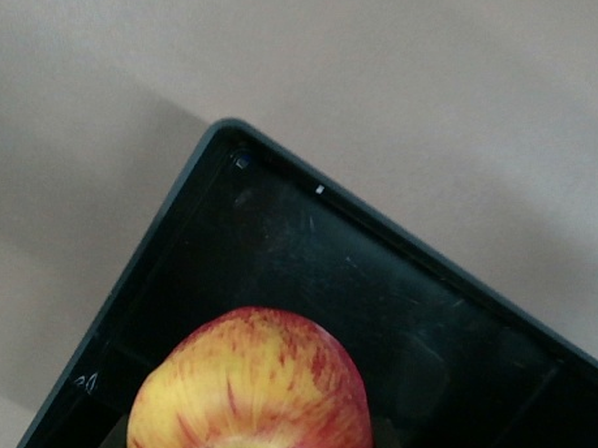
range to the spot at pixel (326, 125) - 34.6 centimeters
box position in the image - (426, 323)
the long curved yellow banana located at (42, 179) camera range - no long curved yellow banana visible
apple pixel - (250, 435)
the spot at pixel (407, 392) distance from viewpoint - 36.9 centimeters
